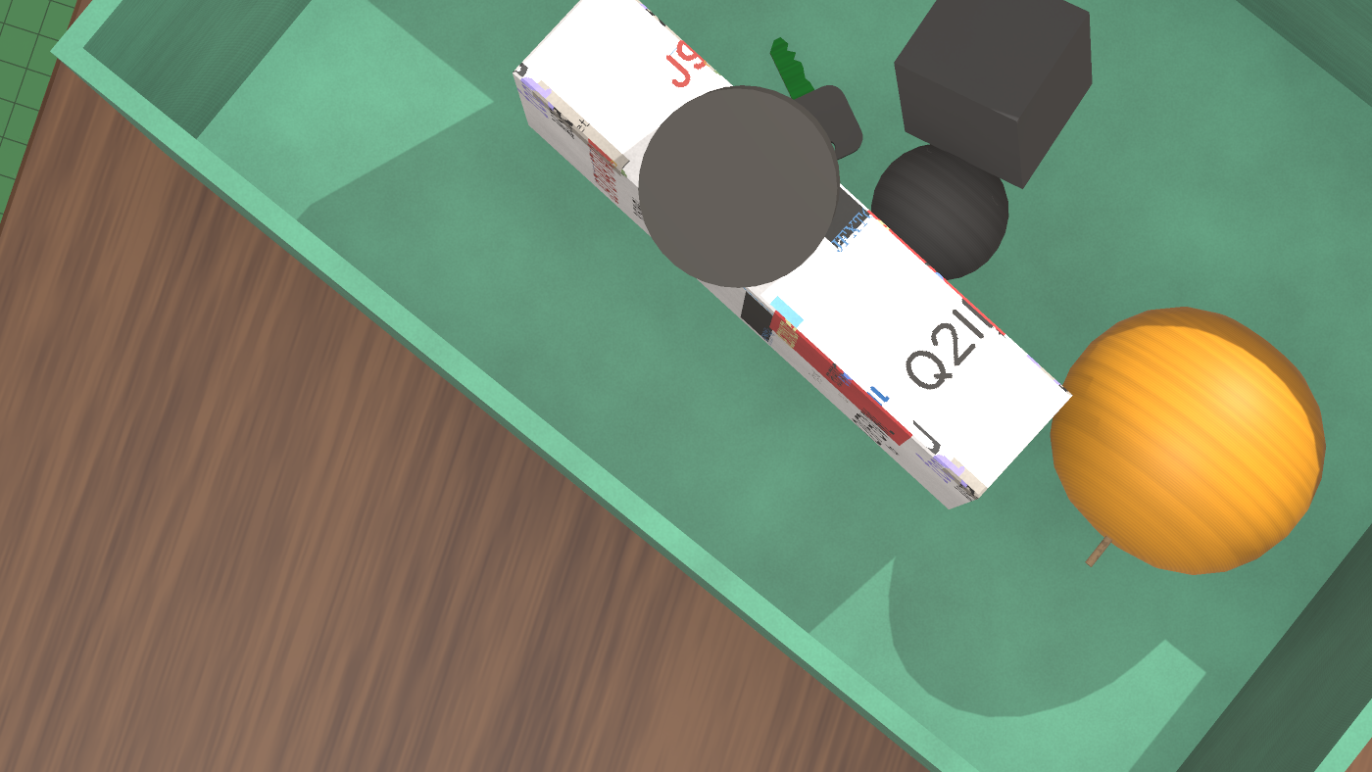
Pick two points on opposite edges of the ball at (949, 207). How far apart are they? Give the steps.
Actual size ≈ 4.2 cm
Edges: (896, 159), (996, 250)
Apparent size = √((996 − 896)² + (250 − 159)²) = 135 px
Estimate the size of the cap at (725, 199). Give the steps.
Actual size ≈ 5.6 cm
Edges: (667, 258), (811, 114)
Apparent size = √((811 − 667)² + (258 − 114)²) = 204 px
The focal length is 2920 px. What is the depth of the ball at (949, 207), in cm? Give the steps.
Depth = focal length × actual size / apparent size = 2920 × 4.2 / 135 = 90.8 cm
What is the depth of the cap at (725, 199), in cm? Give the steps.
Depth = focal length × actual size / apparent size = 2920 × 5.6 / 204 = 80.2 cm
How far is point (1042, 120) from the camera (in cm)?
87.4
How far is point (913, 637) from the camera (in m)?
0.922
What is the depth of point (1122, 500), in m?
0.857
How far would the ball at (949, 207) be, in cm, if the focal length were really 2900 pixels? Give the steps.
Depth = focal length × actual size / apparent size = 2900 × 4.2 / 135 = 90.2 cm
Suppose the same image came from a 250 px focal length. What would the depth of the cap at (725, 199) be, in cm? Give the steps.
Depth = focal length × actual size / apparent size = 250 × 5.6 / 204 = 6.9 cm
